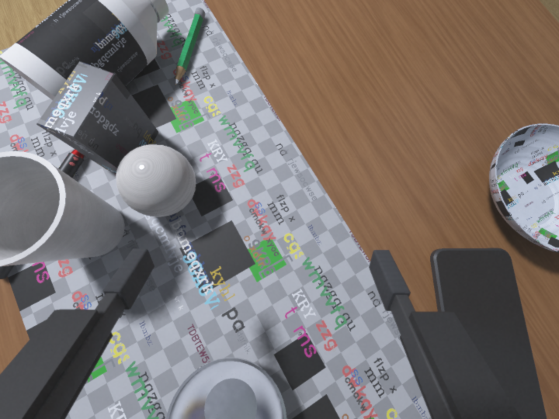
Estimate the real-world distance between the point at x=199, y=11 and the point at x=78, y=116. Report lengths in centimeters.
18.8
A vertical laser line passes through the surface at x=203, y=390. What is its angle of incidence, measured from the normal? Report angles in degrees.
34
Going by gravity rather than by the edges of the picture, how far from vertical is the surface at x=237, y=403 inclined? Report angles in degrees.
90
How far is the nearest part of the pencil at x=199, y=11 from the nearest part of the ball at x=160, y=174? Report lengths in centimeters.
8.4
